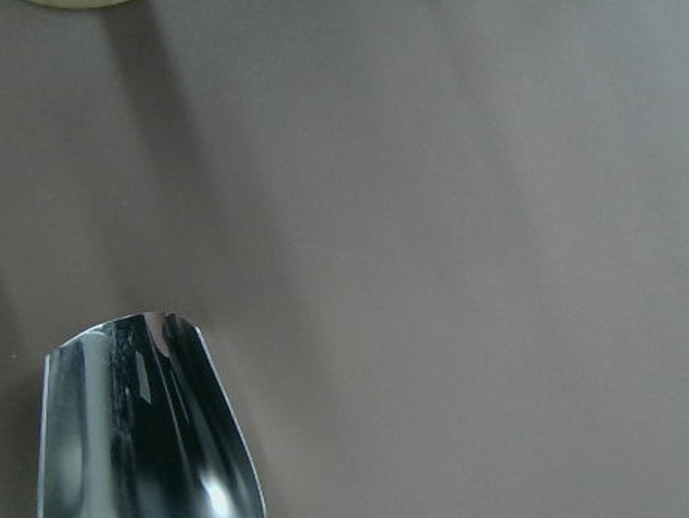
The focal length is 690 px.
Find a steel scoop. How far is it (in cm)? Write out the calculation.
Pixel: (145, 505)
Edge pixels: (38, 506), (264, 506)
Span in pixels = 264 - 38 = 226 px
True span ≈ 9.8 cm
Distance = focal length * true span / span in pixels = 690 * 9.8 / 226 = 29.9 cm
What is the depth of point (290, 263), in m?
0.34
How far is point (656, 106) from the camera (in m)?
0.34
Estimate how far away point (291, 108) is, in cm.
33.3
